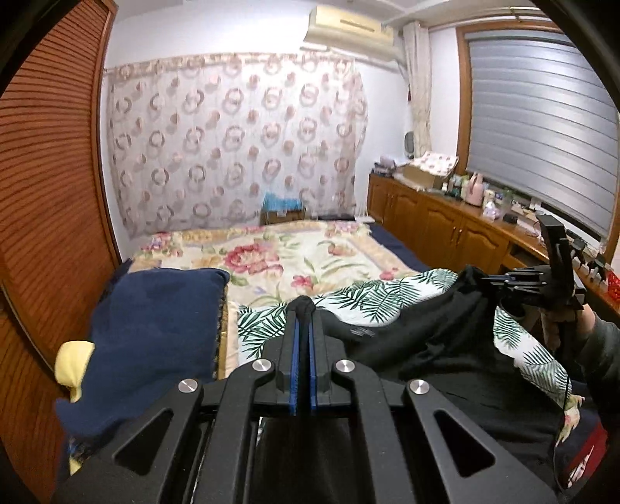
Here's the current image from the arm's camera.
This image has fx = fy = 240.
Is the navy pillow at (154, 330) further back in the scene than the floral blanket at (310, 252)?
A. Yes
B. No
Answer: B
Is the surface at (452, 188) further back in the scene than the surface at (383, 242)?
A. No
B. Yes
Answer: B
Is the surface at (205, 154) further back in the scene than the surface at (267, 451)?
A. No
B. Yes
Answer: B
